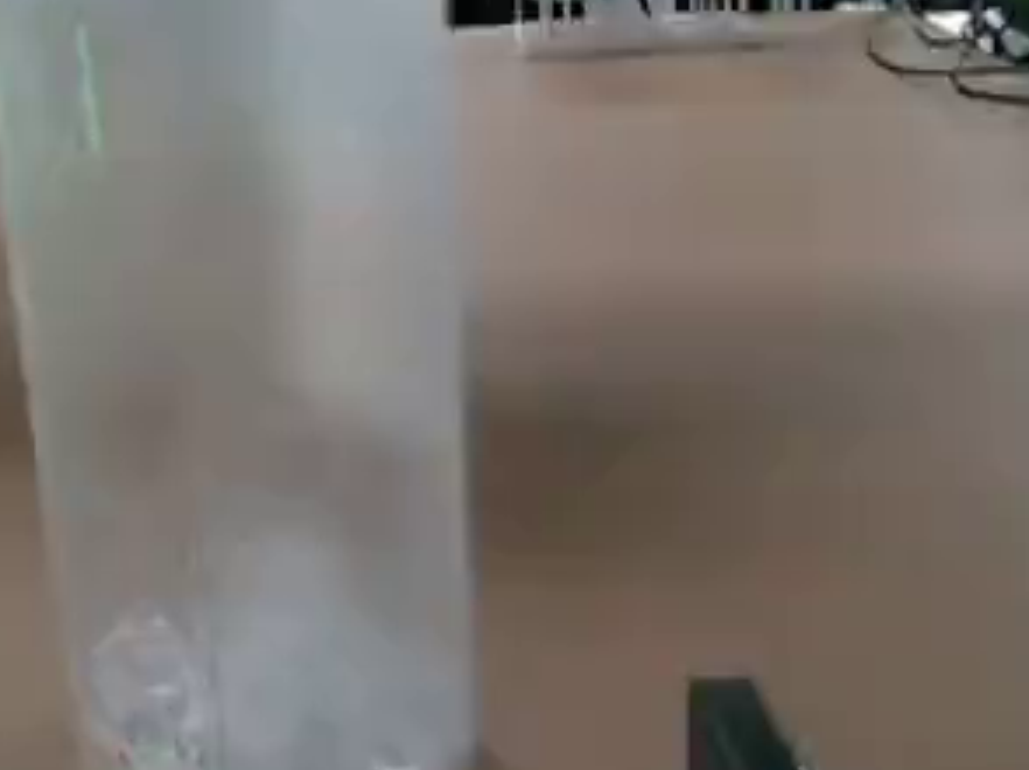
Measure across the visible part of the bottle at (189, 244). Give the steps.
Physical span ≈ 8.5 cm
Edge pixels: (11, 260), (457, 221)
Span in the image = √((457 - 11)² + (260 - 221)²) = 448 px
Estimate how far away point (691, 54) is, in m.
1.270
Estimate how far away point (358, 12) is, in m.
0.235
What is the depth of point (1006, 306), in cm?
56.0
